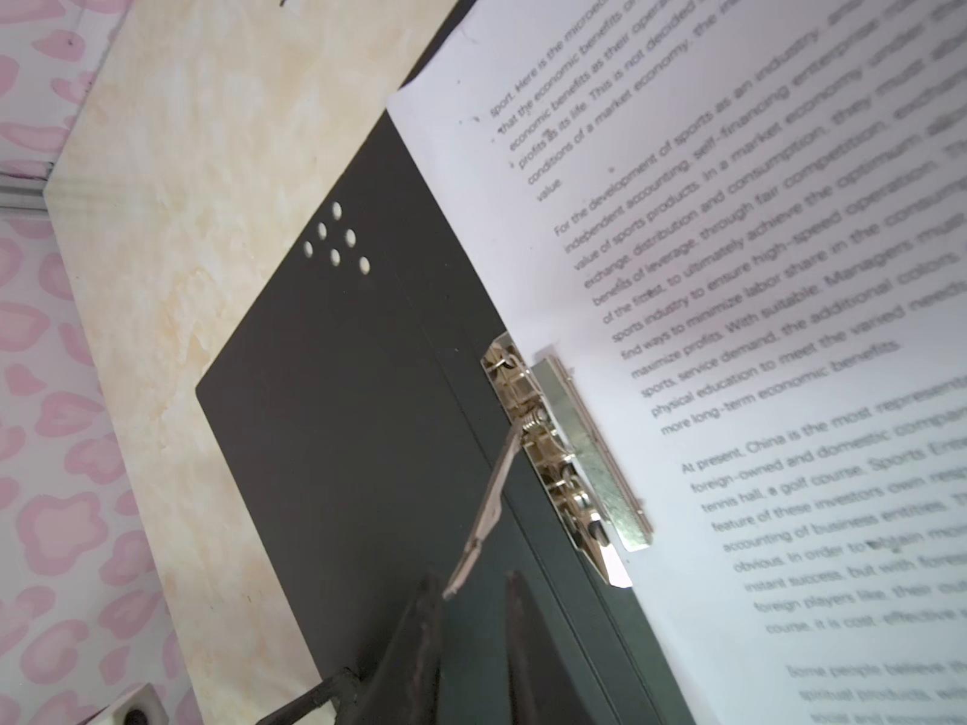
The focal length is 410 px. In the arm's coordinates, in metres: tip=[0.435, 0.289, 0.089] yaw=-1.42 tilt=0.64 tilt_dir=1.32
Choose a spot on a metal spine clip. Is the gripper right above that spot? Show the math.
Metal spine clip: pixel (572, 458)
Where the gripper would land: (575, 466)
Offset right in the image ≈ -0.002 m
Offset up in the image ≈ 0.003 m
Image right, in the arm's axes = (cos(yaw), sin(yaw)) = (cos(-1.42), sin(-1.42)) = (0.150, -0.989)
Image up, in the arm's axes = (-sin(yaw), cos(yaw)) = (0.989, 0.150)
Move = offset right × image right + offset up × image up = -0.002 × (0.150, -0.989) + 0.003 × (0.989, 0.150) = (0.003, 0.002) m
Goal = tip + move = (0.435, 0.289) + (0.003, 0.002) = (0.438, 0.291) m
Length of the move = √(0.003² + 0.002²) = 0.004 m
Lined up (within 0.02 m)? 0.004 < 0.02, so yes
